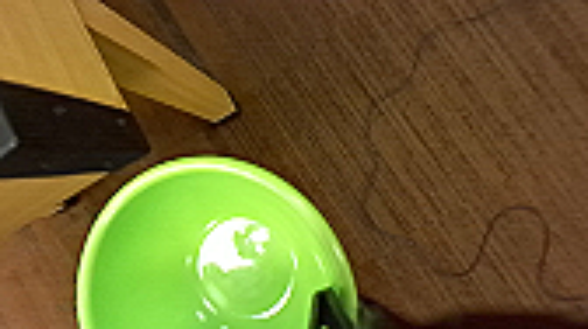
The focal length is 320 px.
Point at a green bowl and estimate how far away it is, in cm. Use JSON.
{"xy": [211, 253], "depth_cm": 21.0}
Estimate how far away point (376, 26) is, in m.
0.881
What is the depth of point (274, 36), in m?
0.937
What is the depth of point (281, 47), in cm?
93.5
